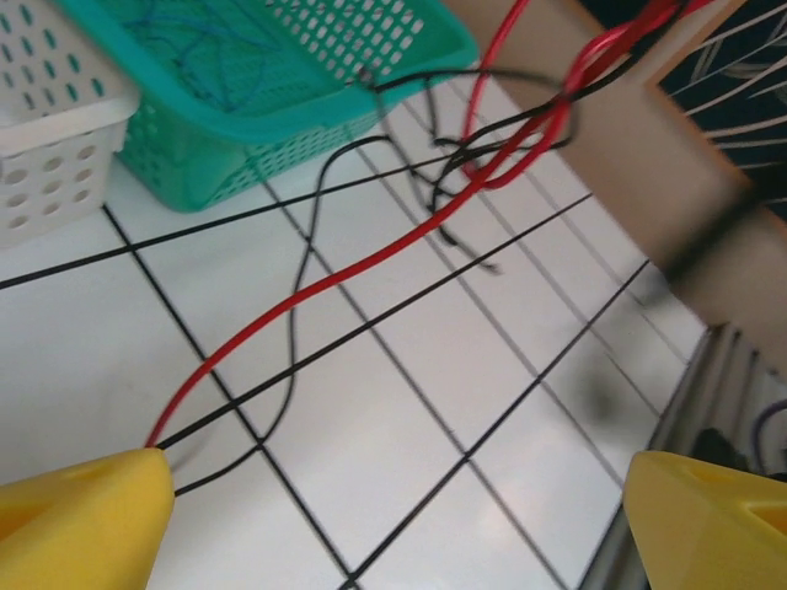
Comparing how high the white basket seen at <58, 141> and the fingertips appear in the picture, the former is higher.
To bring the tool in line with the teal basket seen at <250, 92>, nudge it left.
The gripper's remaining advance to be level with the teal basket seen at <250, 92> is 13 inches.
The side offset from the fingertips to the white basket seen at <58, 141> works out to 5 inches left.
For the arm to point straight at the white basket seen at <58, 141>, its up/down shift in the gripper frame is 2 inches up.
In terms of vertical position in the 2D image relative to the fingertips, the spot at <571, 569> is further down.
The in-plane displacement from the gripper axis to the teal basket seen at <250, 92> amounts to 4 inches left and 2 inches up.
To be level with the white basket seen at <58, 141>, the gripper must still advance 4 inches.
